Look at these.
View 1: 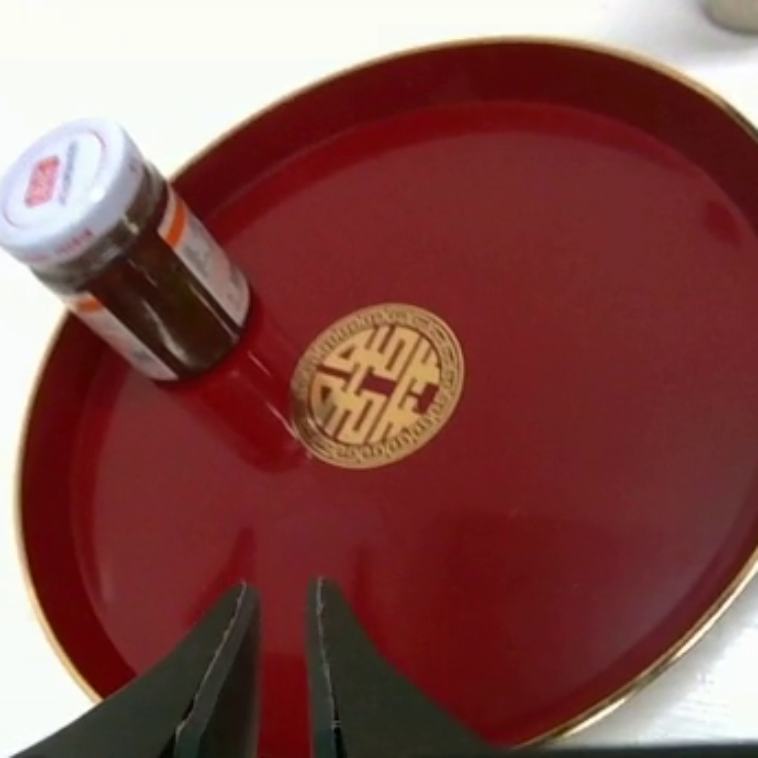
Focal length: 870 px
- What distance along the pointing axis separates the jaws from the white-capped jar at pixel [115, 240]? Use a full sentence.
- Along the tool axis, the white-capped jar at pixel [115, 240] sits beyond the tool tip by 0.179 metres.
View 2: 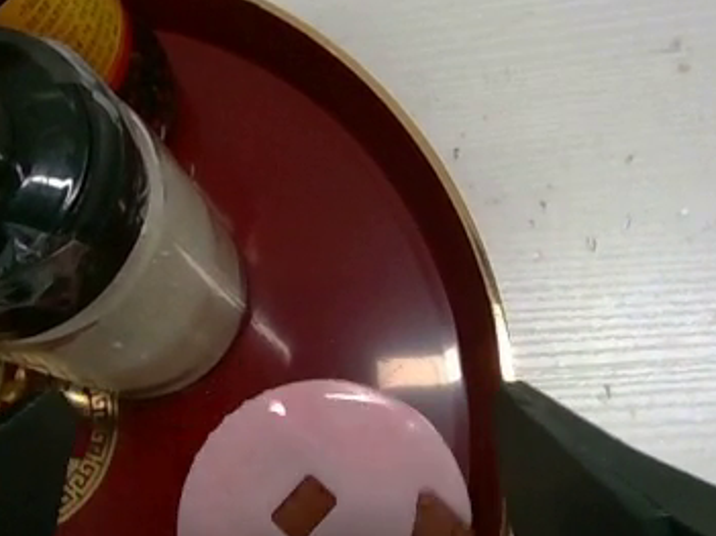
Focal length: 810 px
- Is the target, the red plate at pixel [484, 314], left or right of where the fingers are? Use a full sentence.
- Aligning the TCP with the red plate at pixel [484, 314] requires a shift to the right.
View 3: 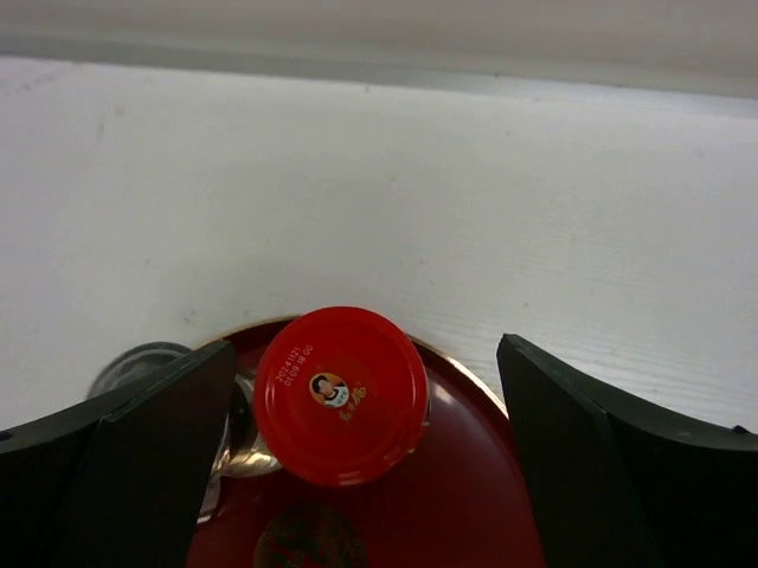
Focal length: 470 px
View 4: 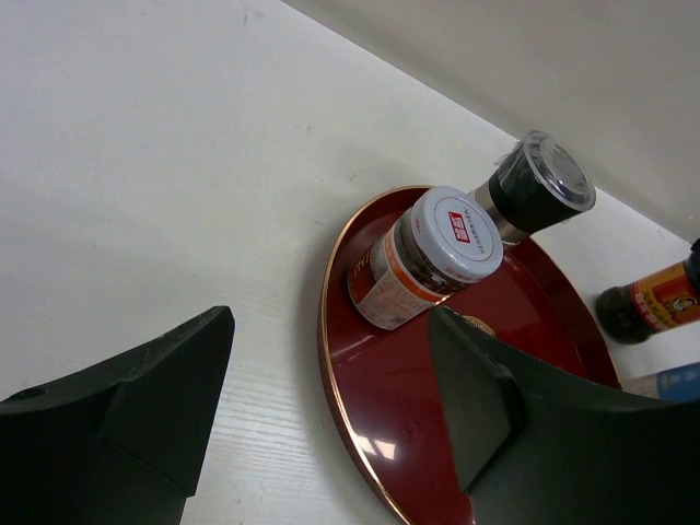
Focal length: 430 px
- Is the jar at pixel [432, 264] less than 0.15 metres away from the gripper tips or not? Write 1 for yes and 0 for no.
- 1
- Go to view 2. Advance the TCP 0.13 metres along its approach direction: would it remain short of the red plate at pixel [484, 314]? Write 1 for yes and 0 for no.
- 0
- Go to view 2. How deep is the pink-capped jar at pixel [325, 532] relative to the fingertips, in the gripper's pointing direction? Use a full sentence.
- The along-axis distance from the fingertips to the pink-capped jar at pixel [325, 532] works out to 0.010 metres.
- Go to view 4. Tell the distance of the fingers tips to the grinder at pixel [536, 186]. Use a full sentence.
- Distance from the claw tips to the grinder at pixel [536, 186] is estimated at 0.171 metres.
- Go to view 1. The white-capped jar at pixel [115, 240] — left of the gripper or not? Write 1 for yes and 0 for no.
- 1
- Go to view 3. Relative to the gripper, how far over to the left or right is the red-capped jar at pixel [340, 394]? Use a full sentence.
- I need to move sideways to line up with the red-capped jar at pixel [340, 394], and the move is 0.010 metres left.
